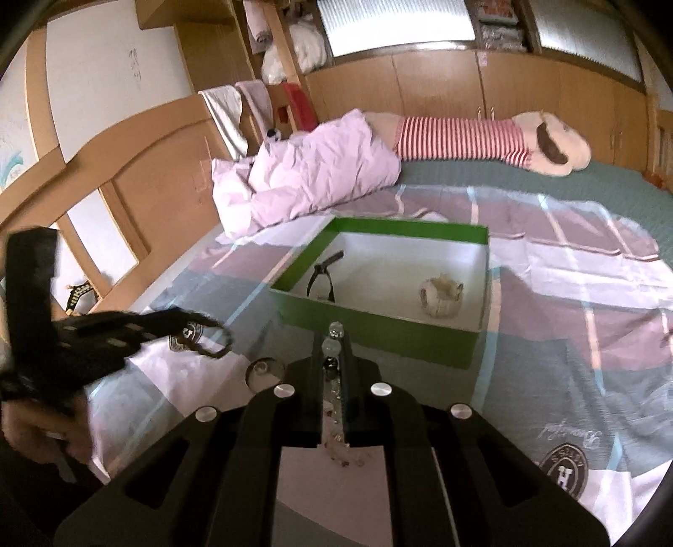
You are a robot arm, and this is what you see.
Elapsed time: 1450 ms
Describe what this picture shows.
A black gripper reaches over a bed with a patterned sheet, where an open container, a bundled quilt and a long stuffed toy are lying, with wooden cabinets behind.
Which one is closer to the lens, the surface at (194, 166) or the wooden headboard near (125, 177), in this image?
wooden headboard near (125, 177)
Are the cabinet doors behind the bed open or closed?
The cabinet doors are closed.
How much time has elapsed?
The elapsed time is 1450 ms.
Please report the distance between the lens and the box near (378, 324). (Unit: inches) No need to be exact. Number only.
11
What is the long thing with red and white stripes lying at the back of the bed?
It is a long plush toy with a striped body.
